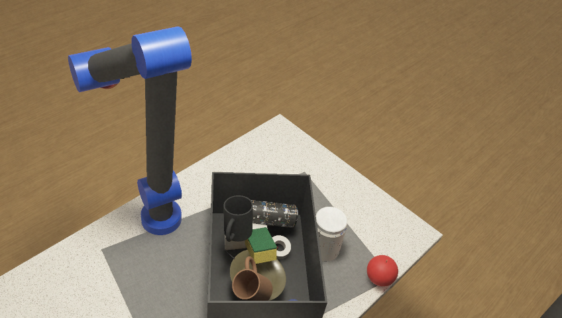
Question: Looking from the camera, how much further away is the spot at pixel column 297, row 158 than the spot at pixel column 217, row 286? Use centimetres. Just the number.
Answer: 36

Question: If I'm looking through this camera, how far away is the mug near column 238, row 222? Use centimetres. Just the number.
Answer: 132

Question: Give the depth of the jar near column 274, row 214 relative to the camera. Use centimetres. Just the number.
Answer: 146

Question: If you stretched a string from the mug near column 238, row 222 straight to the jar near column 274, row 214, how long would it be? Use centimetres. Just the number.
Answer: 17

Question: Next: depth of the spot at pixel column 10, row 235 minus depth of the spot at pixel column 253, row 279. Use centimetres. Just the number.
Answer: 100

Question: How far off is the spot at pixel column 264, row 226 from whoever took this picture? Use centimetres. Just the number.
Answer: 147

